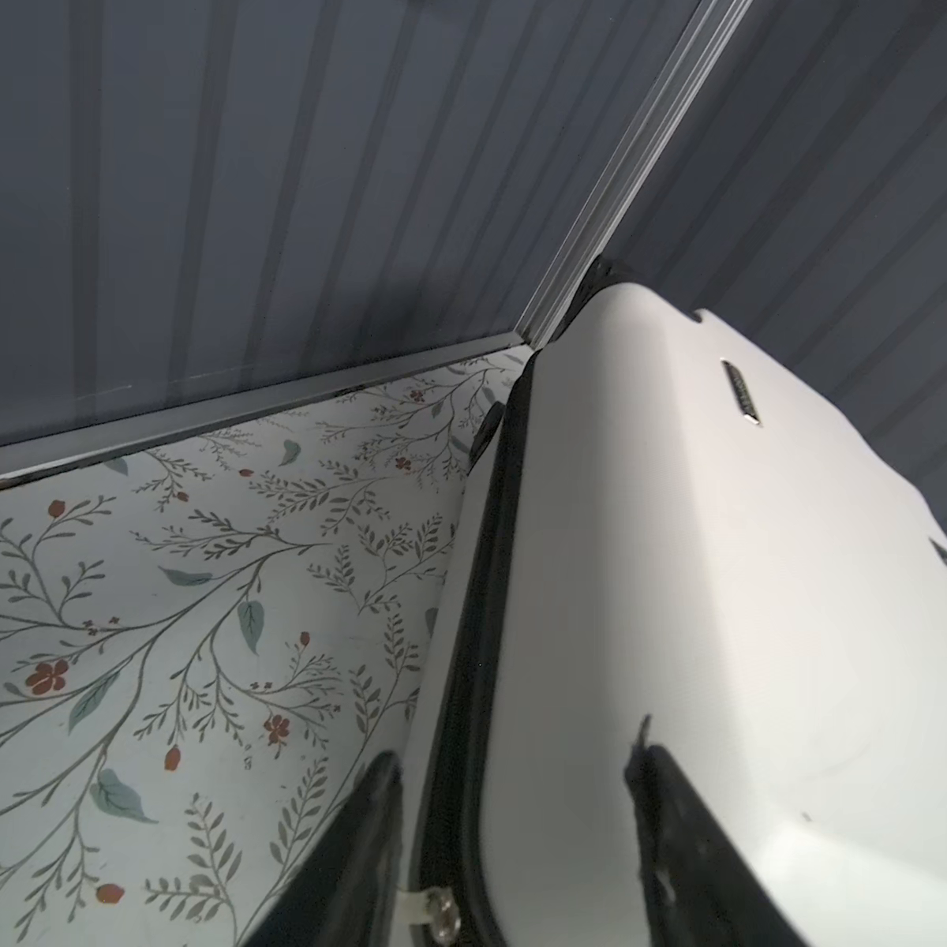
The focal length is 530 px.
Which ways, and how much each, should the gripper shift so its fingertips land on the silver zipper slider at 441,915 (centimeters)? left 2 cm, down 8 cm, forward 2 cm
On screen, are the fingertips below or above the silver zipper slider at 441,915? above
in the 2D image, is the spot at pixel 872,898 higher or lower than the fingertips lower
